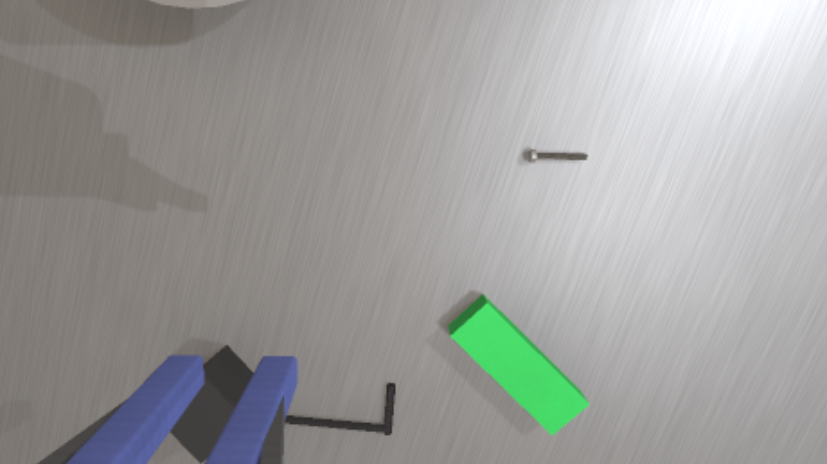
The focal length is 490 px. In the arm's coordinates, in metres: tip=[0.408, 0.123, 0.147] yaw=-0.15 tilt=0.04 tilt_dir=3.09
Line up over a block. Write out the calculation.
Block: at (213, 403)
Where the gripper would land: (321, 246)
Error right in the image ≈ -0.042 m
Error up in the image ≈ -0.061 m
Image right, in the arm's axes = (cos(yaw), sin(yaw)) = (cos(-0.15), sin(-0.15)) = (0.989, -0.149)
Image up, in the arm's axes = (-sin(yaw), cos(yaw)) = (0.149, 0.989)
Move = error right × image right + error up × image up = -0.042 × (0.989, -0.149) + (-0.061) × (0.149, 0.989) = (-0.051, -0.054) m
Target = tip + move = (0.408, 0.123) + (-0.051, -0.054) = (0.357, 0.069) m
Length of the move = √((-0.051)² + (-0.054)²) = 0.074 m
Lined up before the move (within 0.02 m)? 0.074 ≥ 0.02, so no
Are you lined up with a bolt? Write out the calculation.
Bolt: at (556, 155)
Where the gripper would land: (321, 246)
Error right in the image ≈ 0.101 m
Error up in the image ≈ 0.042 m
Image right, in the arm's axes = (cos(yaw), sin(yaw)) = (cos(-0.15), sin(-0.15)) = (0.989, -0.149)
Image up, in the arm's axes = (-sin(yaw), cos(yaw)) = (0.149, 0.989)
Move = error right × image right + error up × image up = 0.101 × (0.989, -0.149) + 0.042 × (0.149, 0.989) = (0.106, 0.026) m
Target = tip + move = (0.408, 0.123) + (0.106, 0.026) = (0.514, 0.149) m
Length of the move = √(0.106² + 0.026²) = 0.109 m
Lined up (within 0.02 m)? 0.109 ≥ 0.02, so no
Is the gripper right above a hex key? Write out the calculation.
Hex key: at (353, 425)
Where the gripper would land: (321, 246)
Error right in the image ≈ 0.014 m
Error up in the image ≈ -0.086 m
Image right, in the arm's axes = (cos(yaw), sin(yaw)) = (cos(-0.15), sin(-0.15)) = (0.989, -0.149)
Image up, in the arm's axes = (-sin(yaw), cos(yaw)) = (0.149, 0.989)
Move = error right × image right + error up × image up = 0.014 × (0.989, -0.149) + (-0.086) × (0.149, 0.989) = (0.001, -0.087) m
Target = tip + move = (0.408, 0.123) + (0.001, -0.087) = (0.409, 0.036) m
Length of the move = √(0.001² + (-0.087)²) = 0.087 m
Lined up (within 0.02 m)? 0.087 ≥ 0.02, so no
